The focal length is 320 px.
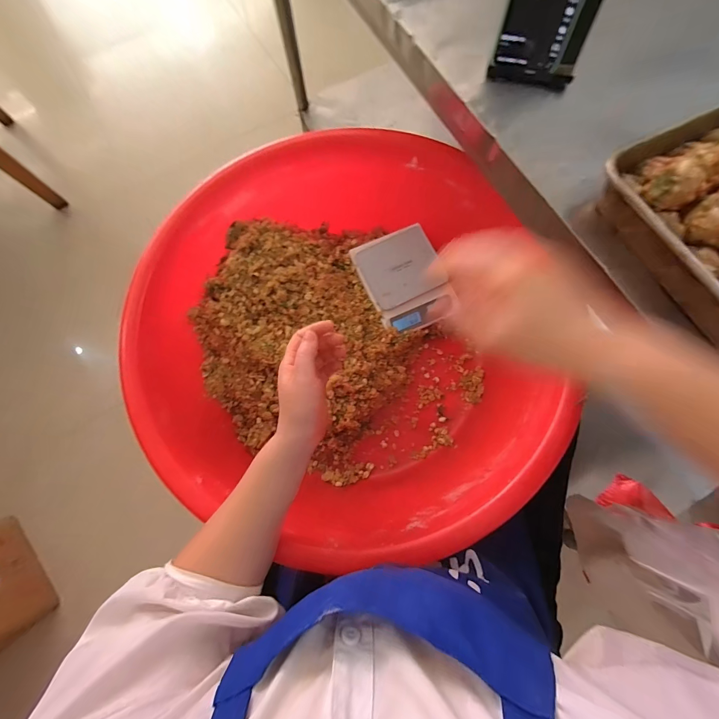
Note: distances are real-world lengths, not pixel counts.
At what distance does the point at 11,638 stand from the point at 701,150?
1.722 m

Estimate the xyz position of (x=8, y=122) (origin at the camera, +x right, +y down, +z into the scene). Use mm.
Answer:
(-1454, -983, 1331)

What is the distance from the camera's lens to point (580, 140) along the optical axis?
2.202ft

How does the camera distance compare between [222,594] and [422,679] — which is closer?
[422,679]

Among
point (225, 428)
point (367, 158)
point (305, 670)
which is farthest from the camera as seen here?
point (367, 158)

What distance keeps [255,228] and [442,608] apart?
570 millimetres

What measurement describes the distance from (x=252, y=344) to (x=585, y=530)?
0.712 metres

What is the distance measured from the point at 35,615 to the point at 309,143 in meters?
1.405

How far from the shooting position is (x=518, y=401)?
19.16 inches

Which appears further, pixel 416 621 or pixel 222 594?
pixel 222 594

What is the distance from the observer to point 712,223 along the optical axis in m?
0.275

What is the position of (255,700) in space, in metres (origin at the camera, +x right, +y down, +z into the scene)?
(-0.062, 0.203, 0.192)

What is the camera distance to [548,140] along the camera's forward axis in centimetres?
69.6

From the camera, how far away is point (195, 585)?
31.1 cm

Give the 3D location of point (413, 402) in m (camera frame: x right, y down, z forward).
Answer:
(0.101, 0.081, 0.603)

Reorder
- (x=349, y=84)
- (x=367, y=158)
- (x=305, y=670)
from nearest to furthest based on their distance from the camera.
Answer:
(x=305, y=670), (x=367, y=158), (x=349, y=84)

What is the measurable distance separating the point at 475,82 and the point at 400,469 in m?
0.566

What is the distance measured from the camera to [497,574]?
0.392 m

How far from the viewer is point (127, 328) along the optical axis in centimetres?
44.3

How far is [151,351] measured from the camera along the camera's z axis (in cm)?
45.3

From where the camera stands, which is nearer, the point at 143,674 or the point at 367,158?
the point at 143,674

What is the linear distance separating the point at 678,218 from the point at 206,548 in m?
0.561

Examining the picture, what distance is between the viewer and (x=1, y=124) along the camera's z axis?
1.311 m
